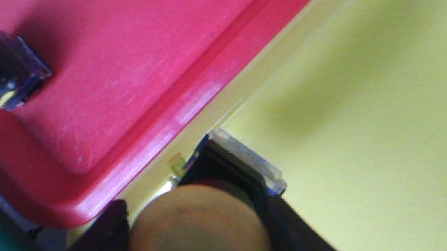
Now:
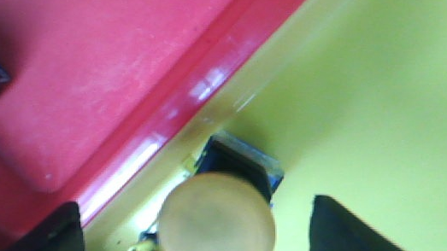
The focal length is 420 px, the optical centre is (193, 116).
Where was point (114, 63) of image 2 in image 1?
[143, 62]
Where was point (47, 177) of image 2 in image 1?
[79, 160]
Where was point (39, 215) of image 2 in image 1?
[73, 189]
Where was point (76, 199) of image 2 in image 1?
[107, 172]
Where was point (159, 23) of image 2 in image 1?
[182, 29]
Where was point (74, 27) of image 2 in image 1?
[111, 32]
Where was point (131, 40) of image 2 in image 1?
[158, 43]
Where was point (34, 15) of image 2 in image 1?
[78, 22]
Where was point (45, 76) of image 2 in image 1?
[84, 72]
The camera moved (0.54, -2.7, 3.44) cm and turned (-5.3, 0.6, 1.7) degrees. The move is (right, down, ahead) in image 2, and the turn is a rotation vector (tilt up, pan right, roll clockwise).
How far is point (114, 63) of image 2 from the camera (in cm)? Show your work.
Same point in image 1: (143, 62)
Lens distortion: small
Without the rotation = (143, 62) rotated by (5.3, -0.6, -1.7) degrees = (135, 23)
Shift in y = 23 − 63 = -40 px
Pixels from centre = 23 − 116 = -93 px
Depth = (focal length × move down − pixels from centre × move ahead) / shift = (420 × (-2.7) − (-93) × 3.44) / (-40) = (-1134 − (-319.92)) / (-40) = -814.08 / (-40) = 20.4 cm
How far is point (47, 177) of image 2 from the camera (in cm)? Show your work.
Same point in image 1: (79, 160)
Lens distortion: small
Without the rotation = (79, 160) rotated by (5.3, -0.6, -1.7) degrees = (76, 124)
Shift in y = 124 − 177 = -53 px
Pixels from centre = 124 − 116 = 8 px
Depth = (focal length × move down − pixels from centre × move ahead) / shift = (420 × (-2.7) − 8 × 3.44) / (-53) = (-1134 − 27.52) / (-53) = -1161.52 / (-53) = 21.9 cm
